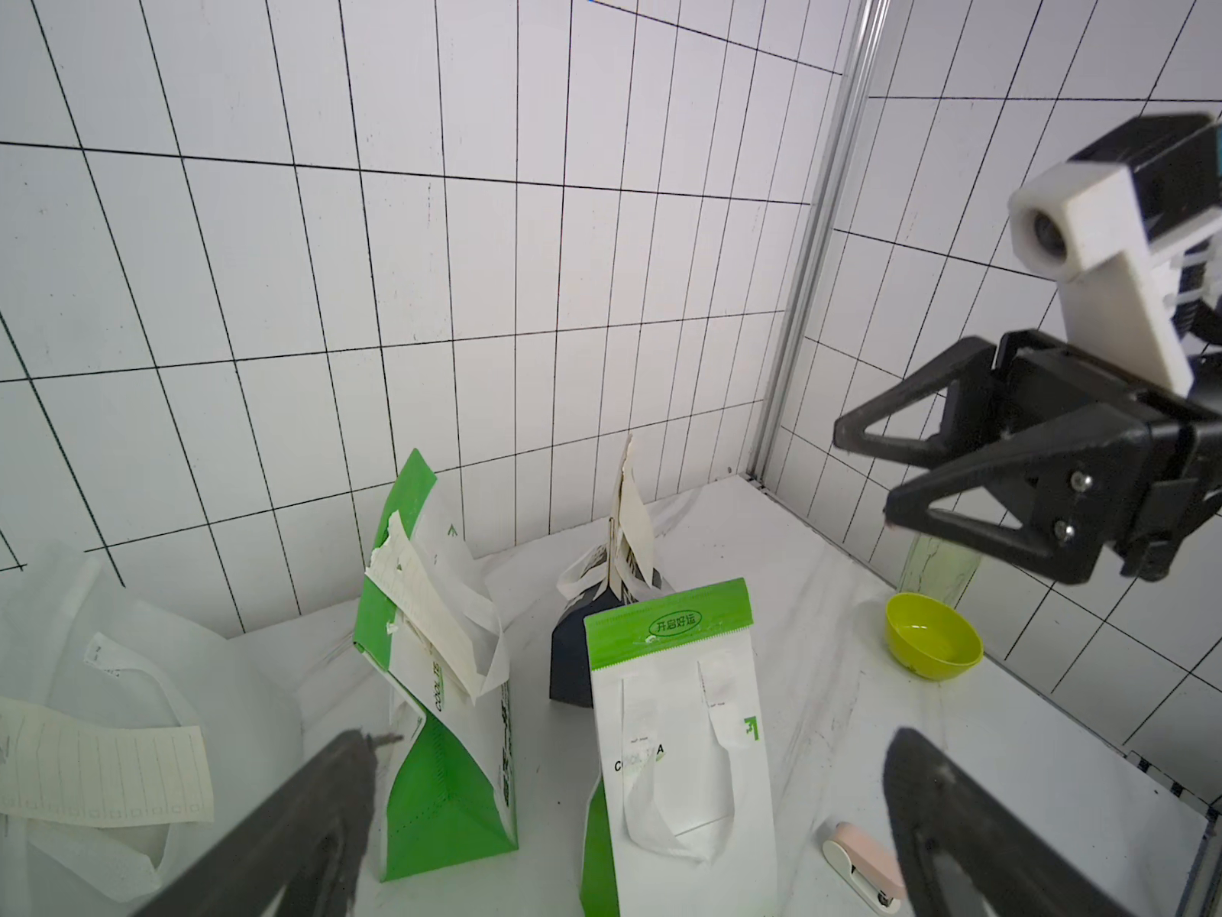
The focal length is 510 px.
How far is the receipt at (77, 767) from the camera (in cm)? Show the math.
Real span ≈ 5.4 cm
Edges: (67, 823), (86, 723)
Span in pixels = √((86 - 67)² + (823 - 723)²) = 102 px
Depth = focal length × real span / span in pixels = 510 × 5.4 / 102 = 27.0 cm
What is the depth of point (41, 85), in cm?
36.0
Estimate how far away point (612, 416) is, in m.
0.793
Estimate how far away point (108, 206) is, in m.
0.404
